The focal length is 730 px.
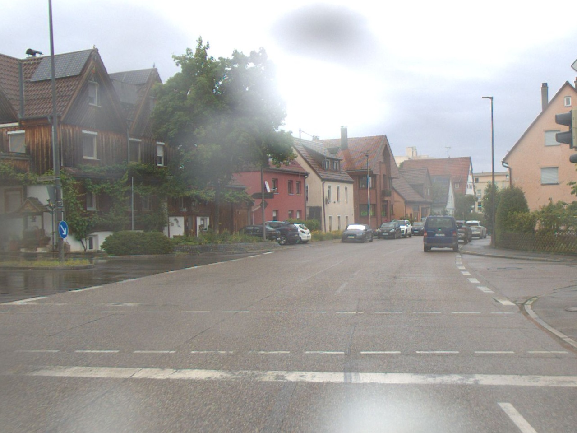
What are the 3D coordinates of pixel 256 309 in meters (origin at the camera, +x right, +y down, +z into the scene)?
(-0.58, 1.64, 13.66)

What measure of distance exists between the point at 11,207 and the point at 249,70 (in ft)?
44.6

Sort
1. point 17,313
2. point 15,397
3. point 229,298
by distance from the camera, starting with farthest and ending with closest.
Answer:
1. point 229,298
2. point 17,313
3. point 15,397

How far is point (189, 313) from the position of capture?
1305cm

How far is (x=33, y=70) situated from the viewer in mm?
39604

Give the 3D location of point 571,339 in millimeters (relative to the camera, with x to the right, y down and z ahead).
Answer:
(3845, 1591, 9608)

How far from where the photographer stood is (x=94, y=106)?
3825 cm

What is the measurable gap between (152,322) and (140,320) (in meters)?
0.60

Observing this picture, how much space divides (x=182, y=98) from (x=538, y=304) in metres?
27.5

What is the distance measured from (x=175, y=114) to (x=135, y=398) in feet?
106

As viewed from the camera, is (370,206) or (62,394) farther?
(370,206)

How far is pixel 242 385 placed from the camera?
718cm

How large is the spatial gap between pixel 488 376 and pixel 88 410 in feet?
13.0

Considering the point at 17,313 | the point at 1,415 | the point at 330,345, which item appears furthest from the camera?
the point at 17,313

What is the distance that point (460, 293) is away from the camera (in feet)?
55.2

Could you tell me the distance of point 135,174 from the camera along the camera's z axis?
135 feet

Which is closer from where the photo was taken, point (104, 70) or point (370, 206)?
point (104, 70)

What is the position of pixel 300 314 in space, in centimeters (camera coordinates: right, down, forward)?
(22, 165, 1291)

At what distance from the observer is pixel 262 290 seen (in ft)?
57.1

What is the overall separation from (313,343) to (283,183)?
49878 mm

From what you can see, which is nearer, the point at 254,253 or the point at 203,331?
the point at 203,331

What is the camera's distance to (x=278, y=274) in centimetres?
2345

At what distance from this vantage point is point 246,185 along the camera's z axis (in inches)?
2228
